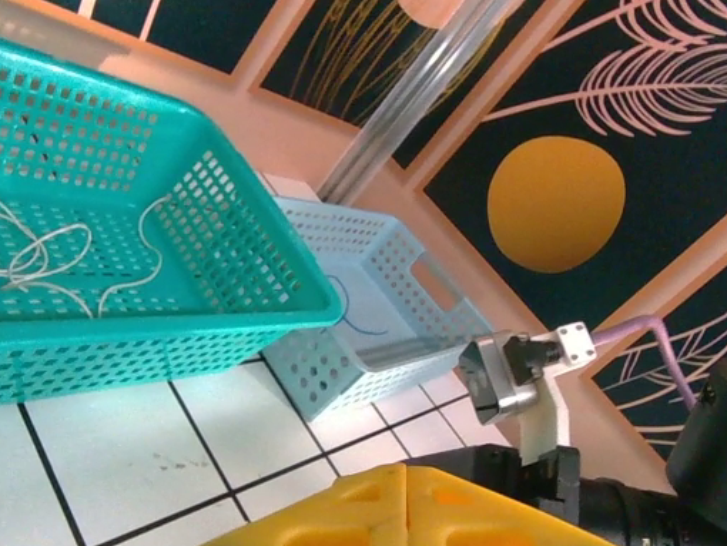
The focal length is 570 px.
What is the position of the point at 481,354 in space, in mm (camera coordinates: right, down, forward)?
(60, 41, 283)

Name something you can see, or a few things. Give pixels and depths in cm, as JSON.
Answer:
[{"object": "teal basket", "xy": [225, 253], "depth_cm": 48.6}]

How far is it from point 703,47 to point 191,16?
0.554m

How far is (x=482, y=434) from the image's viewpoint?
0.645 m

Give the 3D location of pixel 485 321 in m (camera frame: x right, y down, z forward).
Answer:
(0.146, 0.058, 0.668)

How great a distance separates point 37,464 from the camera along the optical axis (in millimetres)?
313

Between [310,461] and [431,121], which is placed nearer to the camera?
[310,461]

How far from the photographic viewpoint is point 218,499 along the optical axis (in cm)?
36.6

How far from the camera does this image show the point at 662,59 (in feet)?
2.127

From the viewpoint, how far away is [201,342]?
362 mm

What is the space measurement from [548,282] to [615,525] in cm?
51.4

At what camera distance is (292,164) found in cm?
80.7

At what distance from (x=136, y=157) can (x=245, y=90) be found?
199 millimetres

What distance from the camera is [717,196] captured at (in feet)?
2.009

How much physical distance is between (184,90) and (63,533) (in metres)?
0.457

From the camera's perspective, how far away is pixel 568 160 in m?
0.709

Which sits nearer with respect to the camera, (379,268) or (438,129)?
(379,268)

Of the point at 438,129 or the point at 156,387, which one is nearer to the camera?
the point at 156,387
